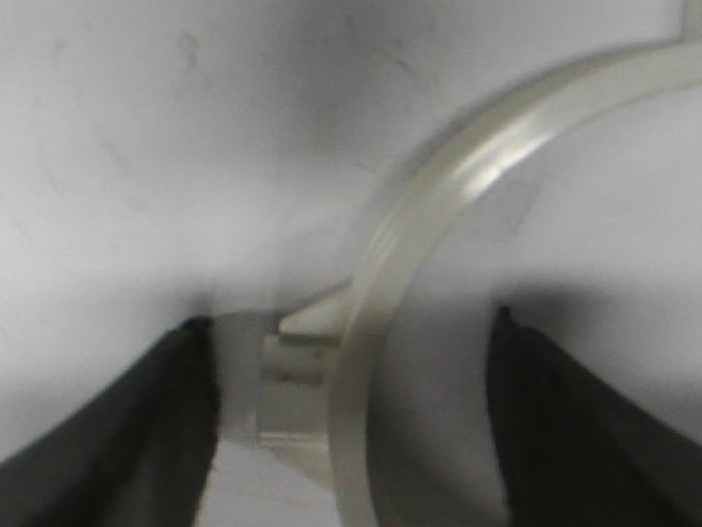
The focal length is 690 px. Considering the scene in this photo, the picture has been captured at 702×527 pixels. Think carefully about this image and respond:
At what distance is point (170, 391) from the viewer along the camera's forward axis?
0.327 ft

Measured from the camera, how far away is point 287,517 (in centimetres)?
13.0

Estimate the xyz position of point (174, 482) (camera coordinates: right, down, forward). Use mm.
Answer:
(-25, 31, 101)

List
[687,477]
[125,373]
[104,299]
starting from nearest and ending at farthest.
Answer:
[687,477] → [125,373] → [104,299]

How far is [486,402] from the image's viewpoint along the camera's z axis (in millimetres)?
125

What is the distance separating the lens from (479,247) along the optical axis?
0.118 meters

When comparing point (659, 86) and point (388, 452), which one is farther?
point (388, 452)

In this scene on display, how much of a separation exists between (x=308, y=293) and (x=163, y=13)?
0.052 metres

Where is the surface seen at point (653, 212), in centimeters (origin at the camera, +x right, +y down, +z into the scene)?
(5.1, -0.9, 11.7)

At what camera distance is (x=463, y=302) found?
0.120m

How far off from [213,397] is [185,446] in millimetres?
16

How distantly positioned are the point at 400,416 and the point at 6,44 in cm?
9.1

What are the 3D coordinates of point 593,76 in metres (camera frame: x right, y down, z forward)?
(0.036, -0.028, 0.102)

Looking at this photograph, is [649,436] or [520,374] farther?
[520,374]

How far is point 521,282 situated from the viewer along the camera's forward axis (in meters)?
0.120

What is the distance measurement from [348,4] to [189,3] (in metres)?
0.025

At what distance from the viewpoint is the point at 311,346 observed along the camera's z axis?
114mm

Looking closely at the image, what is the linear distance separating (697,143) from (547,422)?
54 millimetres

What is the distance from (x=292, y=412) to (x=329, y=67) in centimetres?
5.6

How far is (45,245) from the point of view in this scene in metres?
0.117

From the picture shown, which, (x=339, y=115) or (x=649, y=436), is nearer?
(x=649, y=436)

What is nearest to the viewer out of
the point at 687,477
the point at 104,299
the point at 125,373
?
the point at 687,477

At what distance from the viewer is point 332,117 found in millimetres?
113
